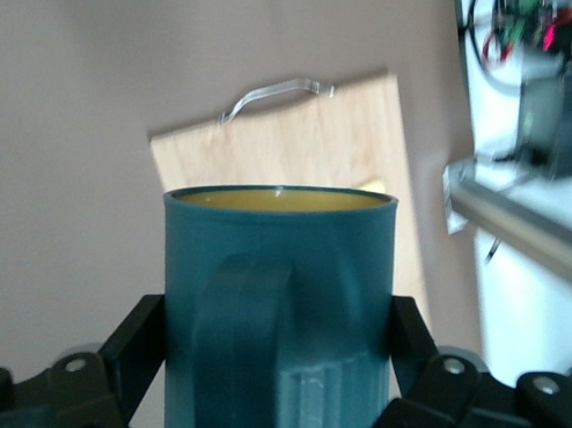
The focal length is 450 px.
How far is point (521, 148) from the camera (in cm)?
53.0
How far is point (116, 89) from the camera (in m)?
0.378
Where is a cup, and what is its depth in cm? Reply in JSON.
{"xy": [280, 294], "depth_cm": 10.4}
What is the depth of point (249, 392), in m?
0.096
